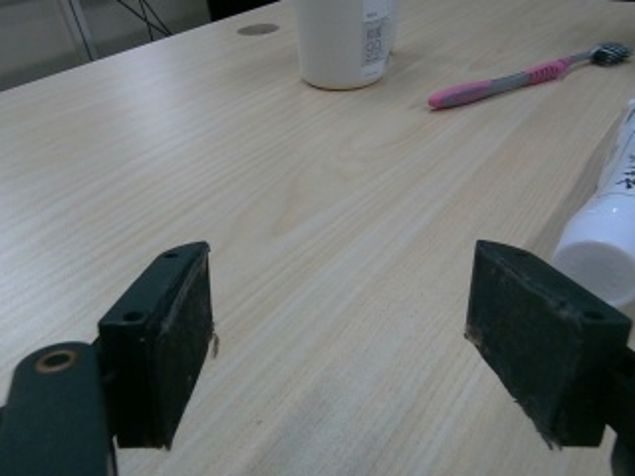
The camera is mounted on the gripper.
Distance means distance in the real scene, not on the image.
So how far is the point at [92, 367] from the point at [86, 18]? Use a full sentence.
Taking depth into account, the point at [92, 367] and the point at [86, 18] are 169.2 cm apart.
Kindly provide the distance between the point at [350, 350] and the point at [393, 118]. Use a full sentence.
The actual distance between the point at [350, 350] and the point at [393, 118] is close to 18.5 cm.
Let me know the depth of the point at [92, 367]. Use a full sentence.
The camera sees the point at [92, 367] at a depth of 6.2 cm.
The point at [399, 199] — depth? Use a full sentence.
The distance between the lens and the point at [399, 199] is 21.4 cm.
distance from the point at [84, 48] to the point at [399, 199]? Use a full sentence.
The vector from the point at [84, 48] to the point at [399, 199] has a length of 159.6 cm.
